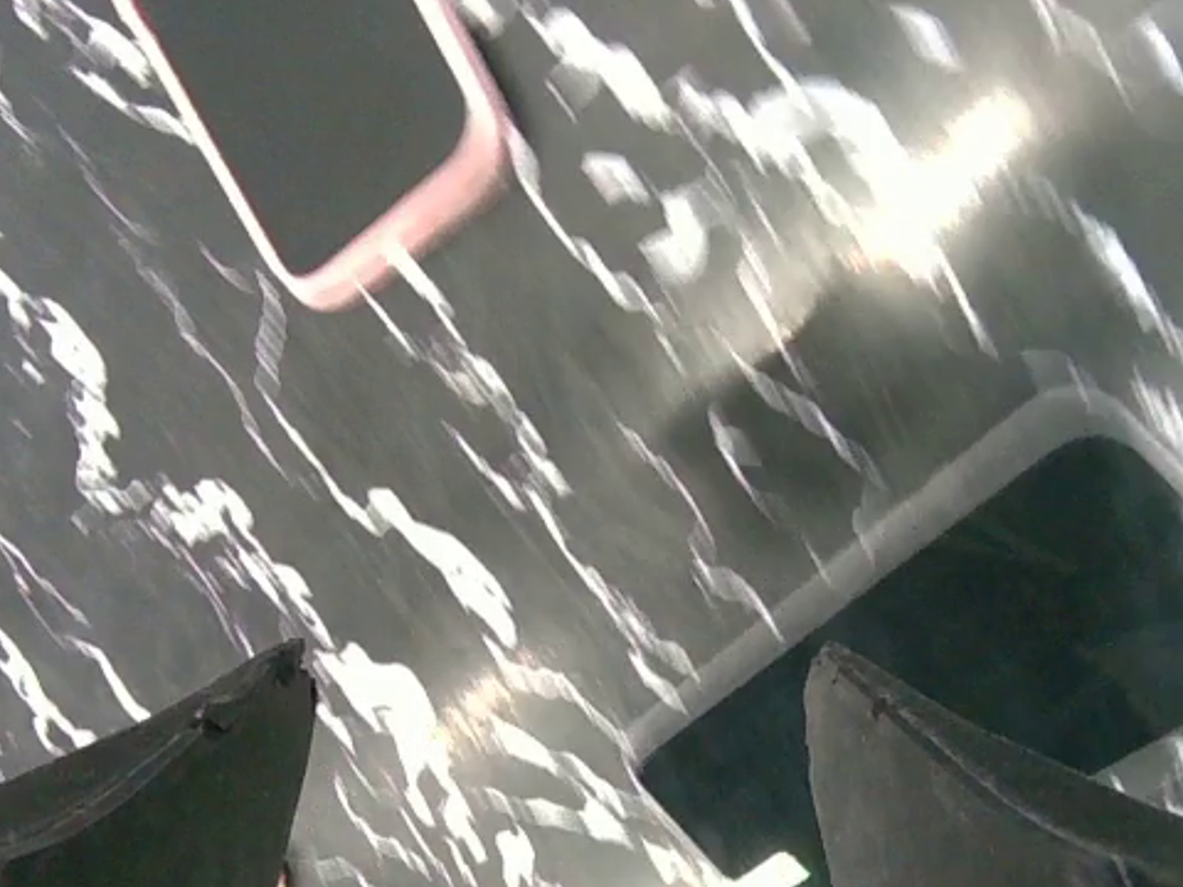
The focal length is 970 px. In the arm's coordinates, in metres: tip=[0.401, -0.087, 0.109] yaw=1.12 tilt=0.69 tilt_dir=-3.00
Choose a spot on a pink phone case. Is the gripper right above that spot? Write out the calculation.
Pink phone case: pixel (469, 178)
Going straight down, the gripper lands at: (726, 513)
Gap right in the image ≈ -0.063 m
Gap up in the image ≈ 0.076 m
Image right, in the arm's axes = (cos(yaw), sin(yaw)) = (cos(1.12), sin(1.12)) = (0.436, 0.900)
Image up, in the arm's axes = (-sin(yaw), cos(yaw)) = (-0.900, 0.436)
Move = gap right · image right + gap up · image up = -0.063 · (0.436, 0.900) + 0.076 · (-0.900, 0.436) = (-0.096, -0.024) m
New position = tip + move = (0.401, -0.087) + (-0.096, -0.024) = (0.305, -0.111) m
Length of the move = √((-0.096)² + (-0.024)²) = 0.099 m
Lined up (within 0.02 m)? 0.099 ≥ 0.02, so no
